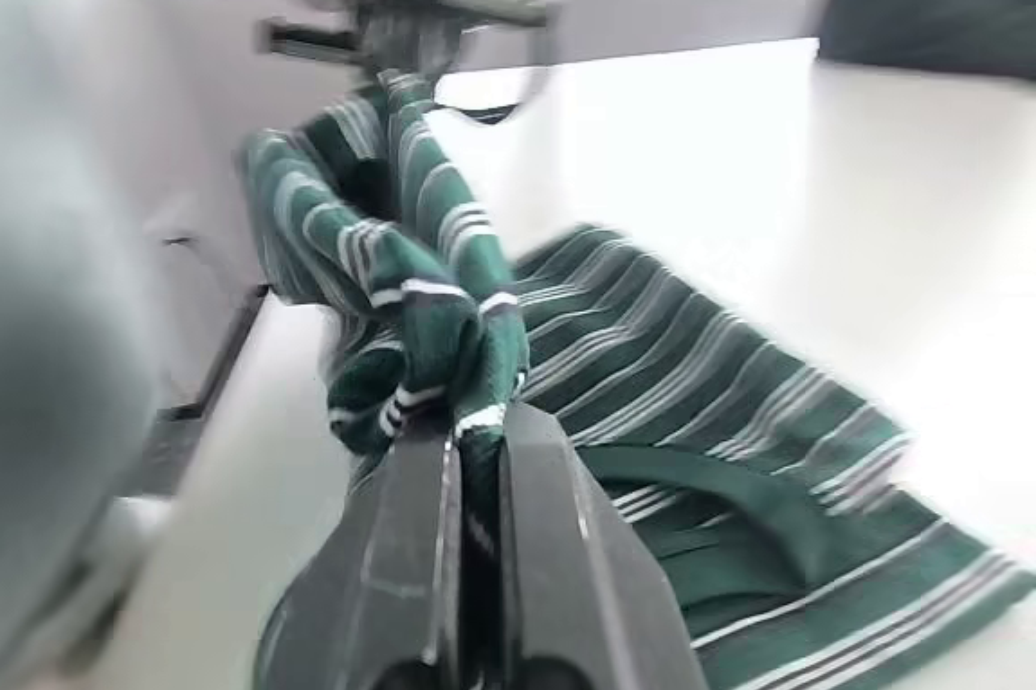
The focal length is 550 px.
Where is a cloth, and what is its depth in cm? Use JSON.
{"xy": [822, 582], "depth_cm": 16.1}
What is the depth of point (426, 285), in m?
0.085
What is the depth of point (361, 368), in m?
0.094
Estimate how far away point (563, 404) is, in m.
0.225
